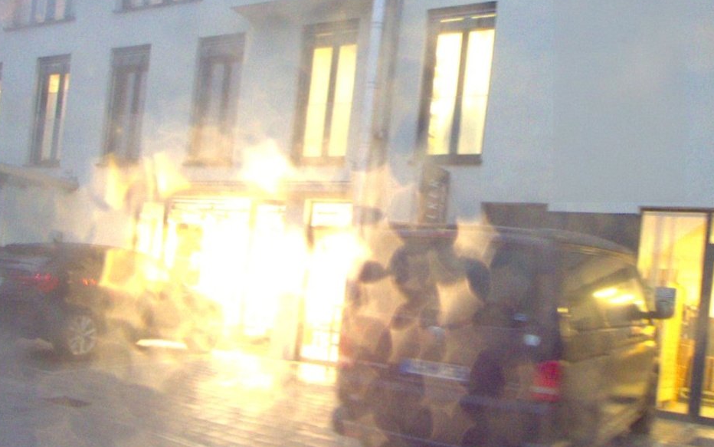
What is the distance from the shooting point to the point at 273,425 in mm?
7255

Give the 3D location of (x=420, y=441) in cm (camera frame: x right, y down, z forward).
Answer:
(45, 148, 524)

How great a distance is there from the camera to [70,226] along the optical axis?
16606 millimetres

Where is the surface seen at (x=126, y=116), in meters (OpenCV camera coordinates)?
(-5.27, -2.33, 17.62)

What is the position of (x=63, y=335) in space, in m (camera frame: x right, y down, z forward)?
(-3.78, 1.38, 9.60)

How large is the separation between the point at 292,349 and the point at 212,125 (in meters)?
4.67

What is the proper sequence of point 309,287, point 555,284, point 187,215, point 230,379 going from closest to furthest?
point 555,284 < point 230,379 < point 309,287 < point 187,215

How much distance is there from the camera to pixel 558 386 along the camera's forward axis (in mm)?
5051

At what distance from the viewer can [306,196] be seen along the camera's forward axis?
13.4m

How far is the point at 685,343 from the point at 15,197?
48.0 feet

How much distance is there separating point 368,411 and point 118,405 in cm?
306

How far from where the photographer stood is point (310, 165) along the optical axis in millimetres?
13467

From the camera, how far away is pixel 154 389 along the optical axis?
8.45m

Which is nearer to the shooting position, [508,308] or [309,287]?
[508,308]

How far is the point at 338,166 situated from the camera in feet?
43.3

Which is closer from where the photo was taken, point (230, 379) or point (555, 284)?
point (555, 284)

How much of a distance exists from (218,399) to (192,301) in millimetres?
4180

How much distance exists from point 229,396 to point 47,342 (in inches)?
128

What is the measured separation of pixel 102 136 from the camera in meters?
16.5

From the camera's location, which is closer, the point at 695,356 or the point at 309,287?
the point at 695,356

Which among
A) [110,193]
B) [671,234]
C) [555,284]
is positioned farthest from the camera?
[110,193]

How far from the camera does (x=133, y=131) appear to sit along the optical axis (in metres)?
16.2

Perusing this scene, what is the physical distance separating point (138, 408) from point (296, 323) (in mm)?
5899
